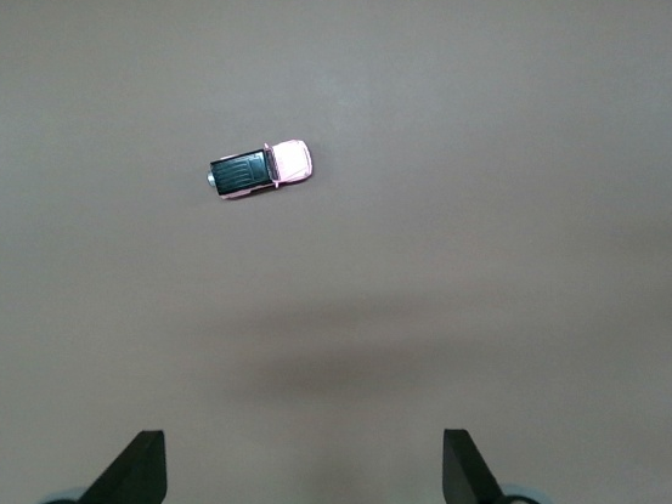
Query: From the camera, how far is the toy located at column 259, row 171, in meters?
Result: 0.588 metres
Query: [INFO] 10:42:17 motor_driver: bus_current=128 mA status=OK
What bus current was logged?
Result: The logged bus current was 128 mA.
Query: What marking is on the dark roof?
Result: Parallel raised ridges
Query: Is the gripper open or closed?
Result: The gripper is open, with its fingers wide apart.
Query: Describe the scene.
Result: A small pink toy vehicle with a dark roof sits on a plain greyish surface, seen from above. Two dark gripper fingers show at the bottom edge, and soft shadows fall across the surface.
